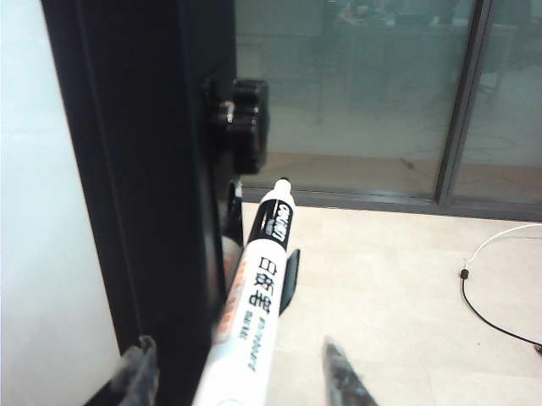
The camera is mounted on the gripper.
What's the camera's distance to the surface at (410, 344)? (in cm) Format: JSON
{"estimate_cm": 108.1}
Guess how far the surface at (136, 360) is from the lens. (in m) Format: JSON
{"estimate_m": 0.087}
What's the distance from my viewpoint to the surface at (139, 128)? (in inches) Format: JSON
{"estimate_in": 3.0}
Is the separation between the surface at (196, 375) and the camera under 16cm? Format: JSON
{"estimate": true}
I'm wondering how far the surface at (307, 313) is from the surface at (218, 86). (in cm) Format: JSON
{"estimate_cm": 114.8}
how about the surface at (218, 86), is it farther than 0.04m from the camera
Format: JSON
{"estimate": true}
